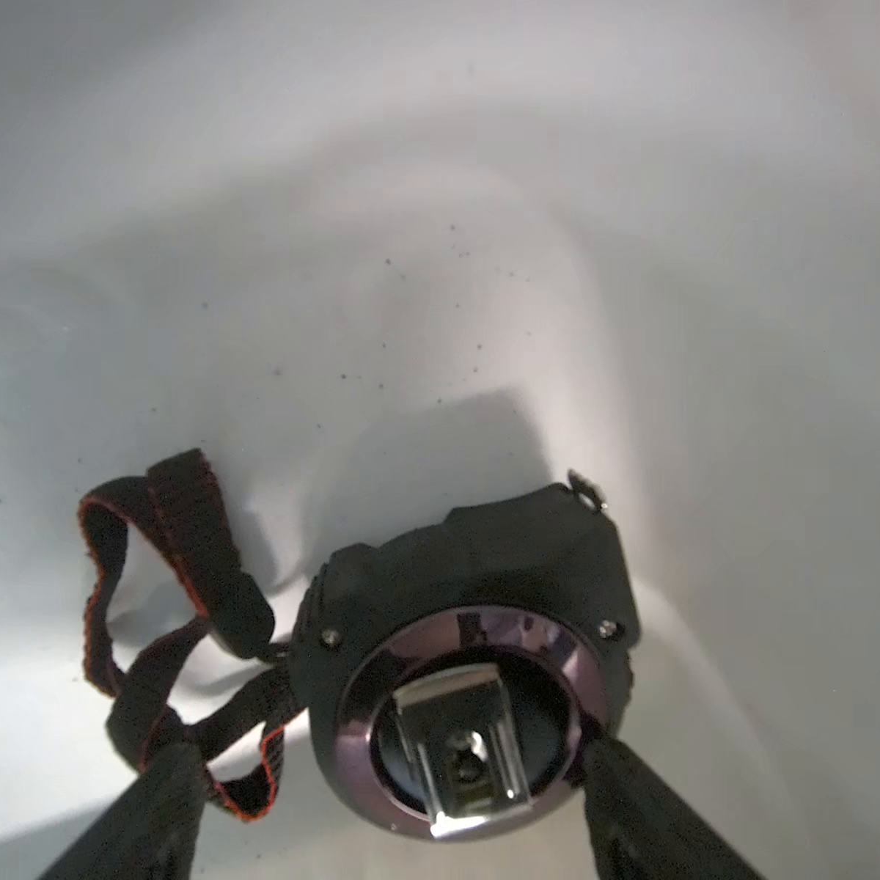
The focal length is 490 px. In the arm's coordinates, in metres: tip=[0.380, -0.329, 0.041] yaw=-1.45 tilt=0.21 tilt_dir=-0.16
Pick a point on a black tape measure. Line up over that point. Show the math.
Black tape measure: pixel (471, 593)
Going straight down, the gripper lands at: (390, 751)
Error right in the image ≈ 0.013 m
Error up in the image ≈ 0.034 m
Image right, in the arm's axes = (cos(yaw), sin(yaw)) = (cos(-1.45), sin(-1.45)) = (0.121, -0.993)
Image up, in the arm's axes = (-sin(yaw), cos(yaw)) = (0.993, 0.121)
Move = error right × image right + error up × image up = 0.013 × (0.121, -0.993) + 0.034 × (0.993, 0.121) = (0.035, -0.009) m
Target = tip + move = (0.380, -0.329) + (0.035, -0.009) = (0.415, -0.338) m
Distance to move = √(0.035² + (-0.009)²) = 0.036 m
Lined up before moving (within 0.02 m)? 0.036 ≥ 0.02, so no
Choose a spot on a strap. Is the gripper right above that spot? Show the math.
Strap: pixel (160, 549)
Going straight down, the gripper lands at: (390, 751)
Error right in the image ≈ -0.045 m
Error up in the image ≈ 0.034 m
Image right, in the arm's axes = (cos(yaw), sin(yaw)) = (cos(-1.45), sin(-1.45)) = (0.121, -0.993)
Image up, in the arm's axes = (-sin(yaw), cos(yaw)) = (0.993, 0.121)
Move = error right × image right + error up × image up = -0.045 × (0.121, -0.993) + 0.034 × (0.993, 0.121) = (0.028, 0.049) m
Target = tip + move = (0.380, -0.329) + (0.028, 0.049) = (0.408, -0.280) m
Distance to move = √(0.028² + 0.049²) = 0.056 m
Lined up (within 0.02 m)? 0.056 ≥ 0.02, so no
